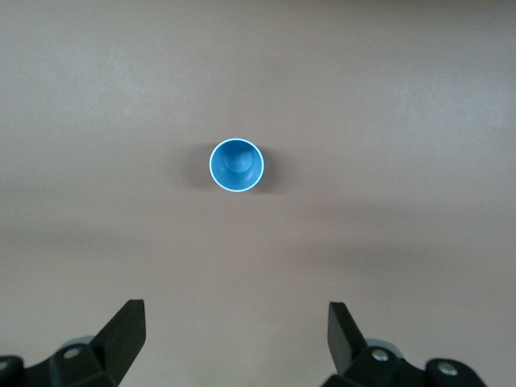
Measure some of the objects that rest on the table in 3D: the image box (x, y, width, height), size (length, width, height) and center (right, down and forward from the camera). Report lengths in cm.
blue cup: [210, 138, 54, 55]; [8.2, 8.2, 7.2]; [-3.4, -5.0, 52.0] cm

